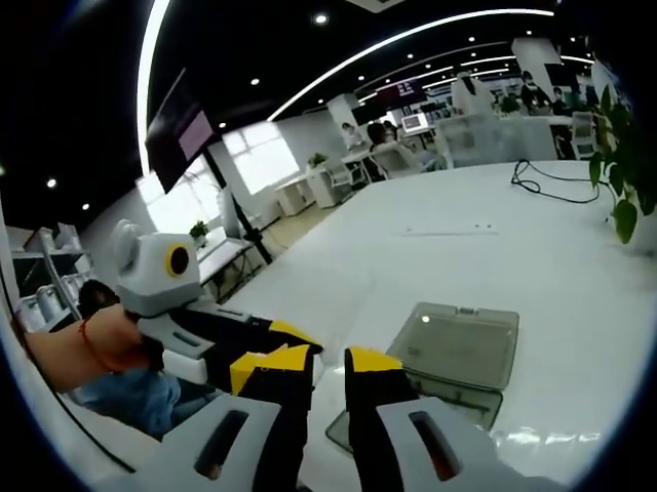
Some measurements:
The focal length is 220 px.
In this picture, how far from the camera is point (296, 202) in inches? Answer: Roughly 191.9 inches.
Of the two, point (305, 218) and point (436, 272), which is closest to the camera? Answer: Point (436, 272) is nearer the lens.
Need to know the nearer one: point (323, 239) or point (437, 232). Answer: It looks like point (437, 232) is nearer.
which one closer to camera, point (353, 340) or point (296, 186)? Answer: Point (353, 340) is nearer the lens.
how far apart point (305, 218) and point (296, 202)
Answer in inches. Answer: Roughly 32.6 inches.
